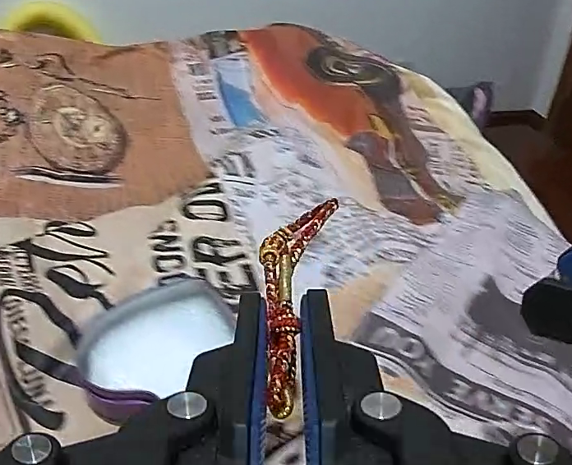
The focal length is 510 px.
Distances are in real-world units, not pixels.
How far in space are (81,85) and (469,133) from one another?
0.55m

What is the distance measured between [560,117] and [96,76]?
6.714 feet

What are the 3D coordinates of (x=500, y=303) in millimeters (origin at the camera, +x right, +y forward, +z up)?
(160, 352, -56)

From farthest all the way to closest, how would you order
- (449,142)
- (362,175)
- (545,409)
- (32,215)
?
1. (449,142)
2. (362,175)
3. (32,215)
4. (545,409)

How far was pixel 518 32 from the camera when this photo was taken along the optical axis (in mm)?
1852

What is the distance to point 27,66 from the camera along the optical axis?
537 mm

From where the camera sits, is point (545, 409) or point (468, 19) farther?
point (468, 19)

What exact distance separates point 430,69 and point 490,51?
313 millimetres

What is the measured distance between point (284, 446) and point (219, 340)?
7.7cm

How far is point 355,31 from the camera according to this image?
62.45 inches

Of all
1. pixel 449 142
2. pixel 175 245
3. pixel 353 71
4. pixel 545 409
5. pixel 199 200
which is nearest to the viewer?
pixel 545 409

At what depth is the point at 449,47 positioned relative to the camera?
177.2 cm

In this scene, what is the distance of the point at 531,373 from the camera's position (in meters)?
0.28

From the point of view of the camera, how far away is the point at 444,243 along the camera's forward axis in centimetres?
40.9

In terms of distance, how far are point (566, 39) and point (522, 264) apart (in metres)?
2.00

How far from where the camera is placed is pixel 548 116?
2.07 metres

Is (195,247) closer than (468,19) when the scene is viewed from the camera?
Yes

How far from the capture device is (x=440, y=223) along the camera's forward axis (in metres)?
0.44

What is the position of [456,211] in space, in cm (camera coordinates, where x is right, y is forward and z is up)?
(16.1, 46.0, 1.8)

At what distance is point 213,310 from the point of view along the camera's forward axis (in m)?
0.30

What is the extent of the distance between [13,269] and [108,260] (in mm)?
74

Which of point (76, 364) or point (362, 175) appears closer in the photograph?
point (76, 364)

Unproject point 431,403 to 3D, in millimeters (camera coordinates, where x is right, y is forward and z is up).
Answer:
(79, 259, -95)
